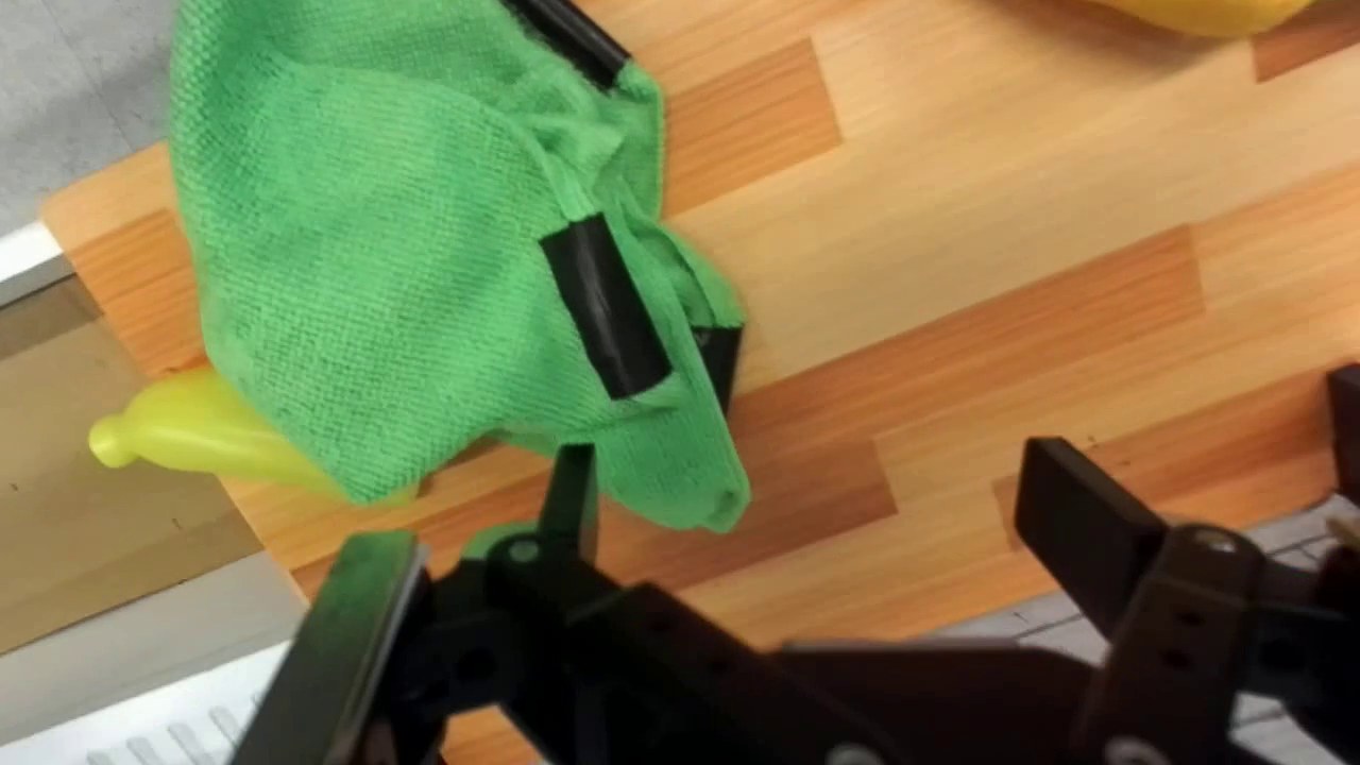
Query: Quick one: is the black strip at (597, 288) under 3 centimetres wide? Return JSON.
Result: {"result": true}
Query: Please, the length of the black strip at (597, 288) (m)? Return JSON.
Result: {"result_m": 0.047}
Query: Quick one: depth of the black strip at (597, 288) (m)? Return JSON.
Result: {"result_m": 0.205}
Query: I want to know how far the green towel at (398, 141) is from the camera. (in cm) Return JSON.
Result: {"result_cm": 19.5}
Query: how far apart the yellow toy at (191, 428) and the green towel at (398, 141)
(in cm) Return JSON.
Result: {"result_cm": 10.9}
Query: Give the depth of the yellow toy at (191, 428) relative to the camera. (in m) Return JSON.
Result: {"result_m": 0.229}
